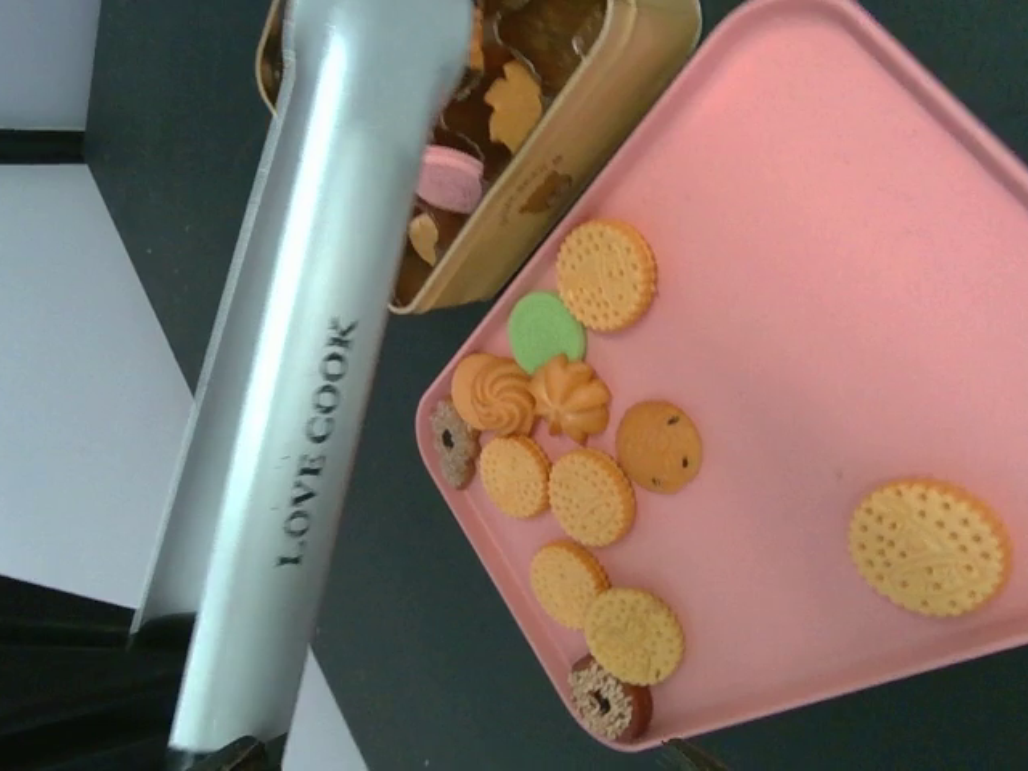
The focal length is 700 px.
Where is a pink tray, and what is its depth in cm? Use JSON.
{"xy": [885, 336], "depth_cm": 23.7}
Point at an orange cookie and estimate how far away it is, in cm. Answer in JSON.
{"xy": [606, 264], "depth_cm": 30.0}
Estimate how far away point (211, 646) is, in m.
0.108
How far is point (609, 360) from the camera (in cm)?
32.4
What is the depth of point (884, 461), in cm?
24.6
